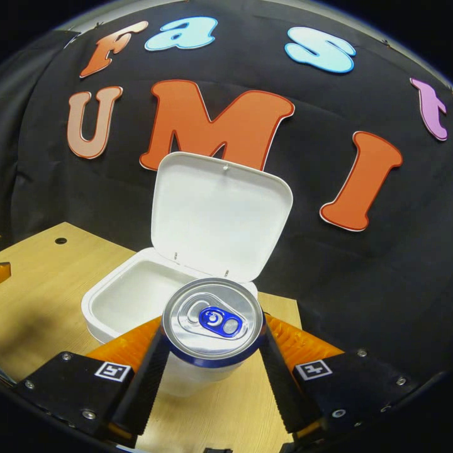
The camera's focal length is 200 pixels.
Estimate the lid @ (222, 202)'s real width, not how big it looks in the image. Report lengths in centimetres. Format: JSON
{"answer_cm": 18.0}
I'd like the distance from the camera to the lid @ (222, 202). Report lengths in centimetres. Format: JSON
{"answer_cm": 25.1}
